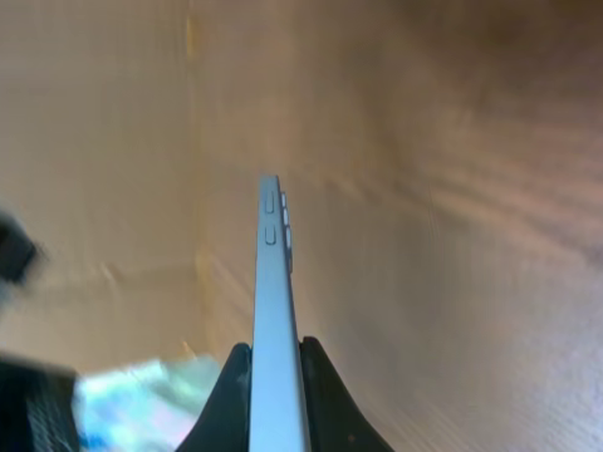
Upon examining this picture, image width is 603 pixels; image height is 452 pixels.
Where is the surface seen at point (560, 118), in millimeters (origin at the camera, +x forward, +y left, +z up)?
(195, -117, 49)

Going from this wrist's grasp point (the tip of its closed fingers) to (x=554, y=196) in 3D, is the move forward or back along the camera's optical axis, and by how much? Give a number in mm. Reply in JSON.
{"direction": "forward", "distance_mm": 109}

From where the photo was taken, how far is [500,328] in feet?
0.786

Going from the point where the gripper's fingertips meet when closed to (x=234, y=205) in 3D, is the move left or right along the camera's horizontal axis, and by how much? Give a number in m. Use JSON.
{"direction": "left", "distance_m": 0.097}

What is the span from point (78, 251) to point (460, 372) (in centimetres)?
67.0

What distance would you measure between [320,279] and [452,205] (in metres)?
0.188

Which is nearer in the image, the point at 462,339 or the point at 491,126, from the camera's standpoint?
the point at 491,126

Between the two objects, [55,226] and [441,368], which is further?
[55,226]

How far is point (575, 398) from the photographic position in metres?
0.208

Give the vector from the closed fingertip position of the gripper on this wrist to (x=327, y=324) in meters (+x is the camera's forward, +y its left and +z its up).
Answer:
(0.325, -0.034, -0.066)

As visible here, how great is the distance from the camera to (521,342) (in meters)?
0.229

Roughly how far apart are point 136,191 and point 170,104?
170 mm

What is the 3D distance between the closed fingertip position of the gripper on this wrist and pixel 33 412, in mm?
144

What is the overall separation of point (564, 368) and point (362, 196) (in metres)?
0.176

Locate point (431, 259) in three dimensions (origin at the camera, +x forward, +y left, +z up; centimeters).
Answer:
(27.9, -8.5, -2.2)

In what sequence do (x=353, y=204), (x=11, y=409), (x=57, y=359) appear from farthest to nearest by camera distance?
(x=57, y=359), (x=353, y=204), (x=11, y=409)

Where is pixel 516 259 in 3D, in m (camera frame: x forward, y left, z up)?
(0.225, -0.113, -0.018)

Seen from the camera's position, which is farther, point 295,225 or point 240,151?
point 240,151

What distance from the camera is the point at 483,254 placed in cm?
24.3

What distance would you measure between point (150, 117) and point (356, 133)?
19.69 inches

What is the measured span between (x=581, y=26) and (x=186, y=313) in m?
0.786

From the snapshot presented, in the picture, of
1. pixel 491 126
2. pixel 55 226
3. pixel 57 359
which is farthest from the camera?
pixel 57 359

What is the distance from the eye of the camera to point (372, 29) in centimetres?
29.8

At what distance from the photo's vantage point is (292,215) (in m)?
0.455

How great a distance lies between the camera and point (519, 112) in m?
0.212

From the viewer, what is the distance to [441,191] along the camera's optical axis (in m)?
0.263

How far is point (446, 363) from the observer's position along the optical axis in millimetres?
280
